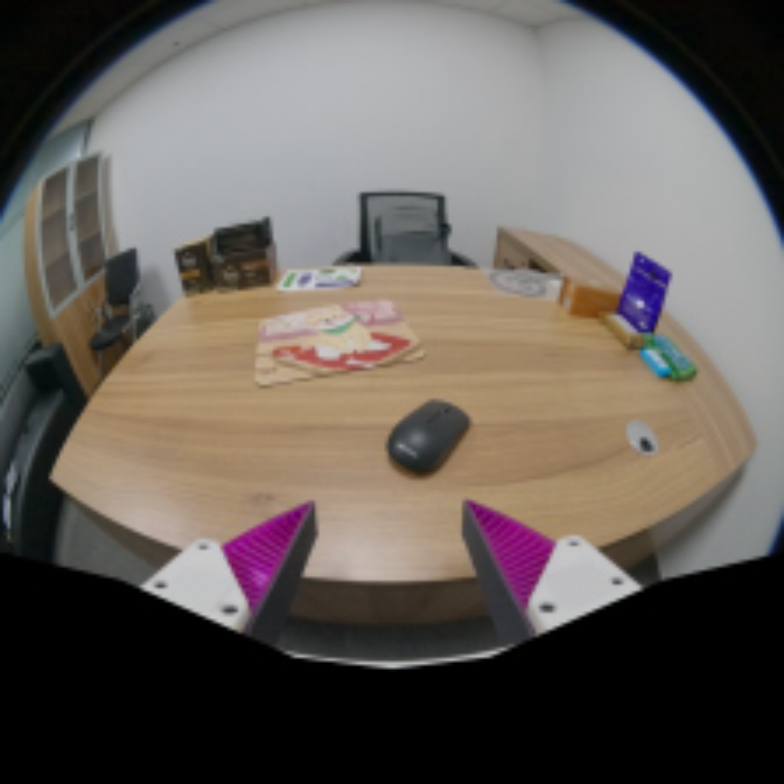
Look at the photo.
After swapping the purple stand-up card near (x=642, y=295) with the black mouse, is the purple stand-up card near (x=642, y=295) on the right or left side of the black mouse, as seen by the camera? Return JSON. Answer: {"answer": "left"}
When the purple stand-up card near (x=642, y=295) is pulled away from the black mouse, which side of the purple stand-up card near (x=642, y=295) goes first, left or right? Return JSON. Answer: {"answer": "right"}
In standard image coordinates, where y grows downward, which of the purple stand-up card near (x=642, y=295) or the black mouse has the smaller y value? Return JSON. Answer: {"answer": "the purple stand-up card"}
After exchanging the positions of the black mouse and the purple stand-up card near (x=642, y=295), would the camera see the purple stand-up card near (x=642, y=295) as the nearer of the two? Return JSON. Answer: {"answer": "yes"}
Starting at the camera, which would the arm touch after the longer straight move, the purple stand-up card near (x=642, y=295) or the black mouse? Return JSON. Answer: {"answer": "the purple stand-up card"}
